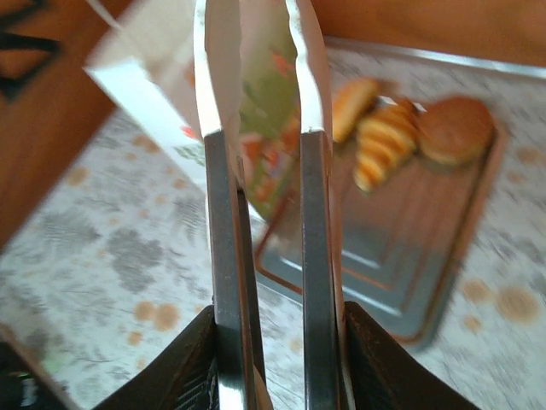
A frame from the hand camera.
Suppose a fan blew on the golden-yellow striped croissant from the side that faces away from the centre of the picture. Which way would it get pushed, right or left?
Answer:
left
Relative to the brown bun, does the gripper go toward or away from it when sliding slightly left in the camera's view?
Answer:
away from
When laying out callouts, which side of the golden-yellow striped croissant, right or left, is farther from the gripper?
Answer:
right
